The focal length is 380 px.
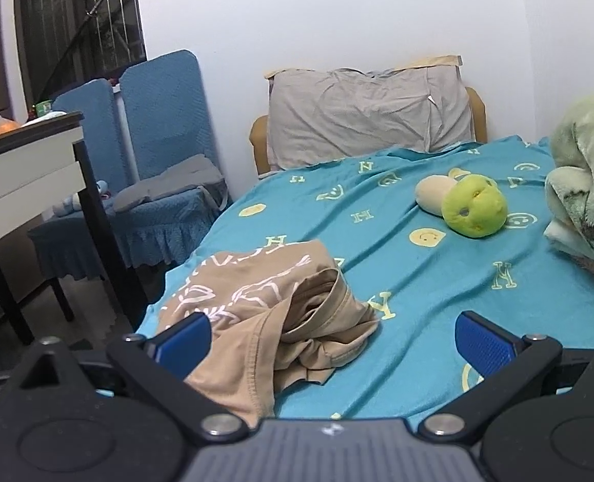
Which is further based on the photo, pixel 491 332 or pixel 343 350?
pixel 343 350

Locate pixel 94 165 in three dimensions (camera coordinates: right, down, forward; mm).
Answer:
(-918, -326, 1526)

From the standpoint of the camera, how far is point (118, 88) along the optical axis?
148.0cm

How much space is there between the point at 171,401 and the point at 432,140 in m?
1.20

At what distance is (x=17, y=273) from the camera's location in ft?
4.88

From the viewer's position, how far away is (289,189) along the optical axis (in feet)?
3.34

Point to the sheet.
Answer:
(431, 276)

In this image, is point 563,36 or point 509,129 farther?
point 509,129

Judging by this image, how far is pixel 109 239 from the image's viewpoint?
3.191ft

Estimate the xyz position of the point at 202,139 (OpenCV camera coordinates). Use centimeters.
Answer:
(-39.3, -41.0, 149.5)

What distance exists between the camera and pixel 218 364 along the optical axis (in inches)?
13.64

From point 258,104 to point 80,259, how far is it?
36.06 inches

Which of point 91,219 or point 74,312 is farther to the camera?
point 74,312

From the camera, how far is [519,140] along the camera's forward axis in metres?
1.10

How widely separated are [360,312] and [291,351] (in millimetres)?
90

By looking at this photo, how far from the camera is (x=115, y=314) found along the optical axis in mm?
1437

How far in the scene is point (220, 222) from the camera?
942 millimetres

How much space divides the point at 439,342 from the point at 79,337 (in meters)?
1.42
